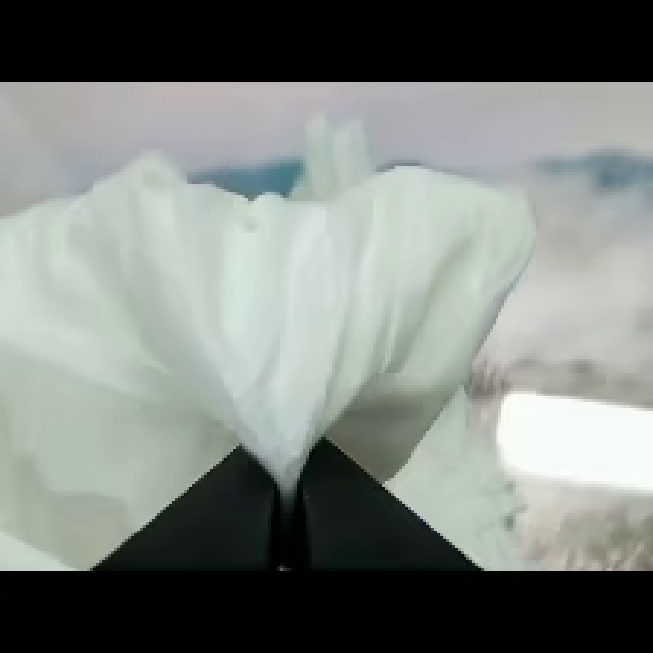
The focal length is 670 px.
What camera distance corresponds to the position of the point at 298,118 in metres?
0.661
